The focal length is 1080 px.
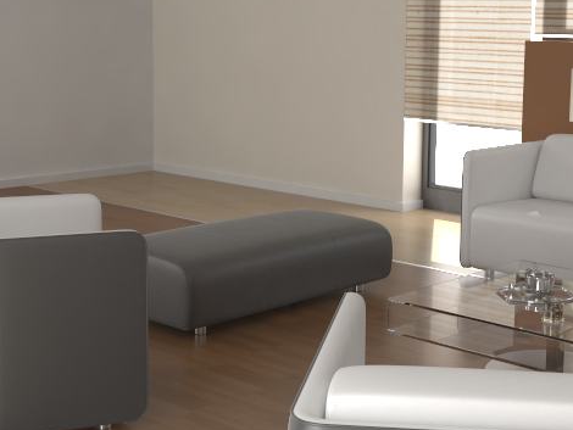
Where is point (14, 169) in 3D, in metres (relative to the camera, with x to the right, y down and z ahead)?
(-2.05, -0.35, 8.34)

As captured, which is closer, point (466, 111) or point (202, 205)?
point (466, 111)

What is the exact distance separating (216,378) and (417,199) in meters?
3.75

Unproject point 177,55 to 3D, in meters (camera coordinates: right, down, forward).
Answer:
(-0.89, -1.31, 8.89)

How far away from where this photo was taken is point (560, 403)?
1.78 meters

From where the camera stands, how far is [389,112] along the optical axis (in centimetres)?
739

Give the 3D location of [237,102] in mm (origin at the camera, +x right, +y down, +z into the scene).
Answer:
(-383, -877, 8454)

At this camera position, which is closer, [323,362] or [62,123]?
[323,362]

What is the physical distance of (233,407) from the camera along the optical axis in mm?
3732

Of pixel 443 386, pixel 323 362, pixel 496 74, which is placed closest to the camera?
pixel 443 386

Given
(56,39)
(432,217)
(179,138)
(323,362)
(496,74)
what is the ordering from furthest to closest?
(179,138), (56,39), (432,217), (496,74), (323,362)

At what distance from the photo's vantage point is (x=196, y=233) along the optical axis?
489 cm

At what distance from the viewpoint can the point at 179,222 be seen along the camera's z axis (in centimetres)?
699

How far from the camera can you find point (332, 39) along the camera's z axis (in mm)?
7676

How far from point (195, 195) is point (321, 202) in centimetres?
95

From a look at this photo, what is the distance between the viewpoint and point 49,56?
8.41 m

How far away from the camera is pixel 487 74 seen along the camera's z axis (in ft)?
22.2

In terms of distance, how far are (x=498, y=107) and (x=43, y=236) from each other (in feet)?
13.4

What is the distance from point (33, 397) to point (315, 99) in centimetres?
482

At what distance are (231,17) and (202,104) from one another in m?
0.77

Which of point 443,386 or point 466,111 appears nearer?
point 443,386

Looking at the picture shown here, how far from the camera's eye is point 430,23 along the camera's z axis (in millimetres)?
7020

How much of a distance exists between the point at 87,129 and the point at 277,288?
175 inches
